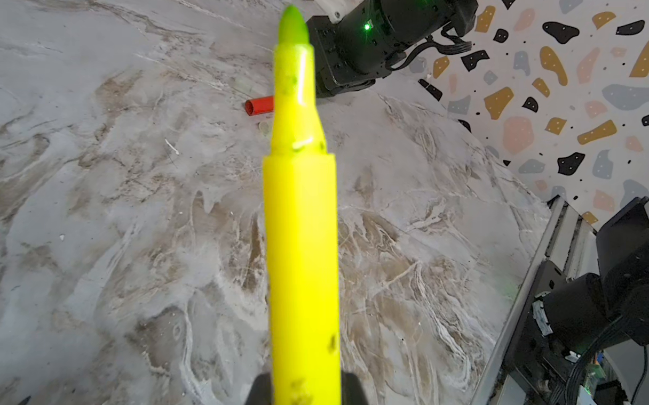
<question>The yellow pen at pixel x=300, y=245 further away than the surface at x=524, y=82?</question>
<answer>No.</answer>
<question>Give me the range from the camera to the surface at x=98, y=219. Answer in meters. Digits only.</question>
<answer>0.241</answer>
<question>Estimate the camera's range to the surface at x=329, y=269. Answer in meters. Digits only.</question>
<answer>0.066</answer>
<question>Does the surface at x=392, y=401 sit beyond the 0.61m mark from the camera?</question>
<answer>No.</answer>
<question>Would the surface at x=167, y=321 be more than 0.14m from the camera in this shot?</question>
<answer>Yes.</answer>
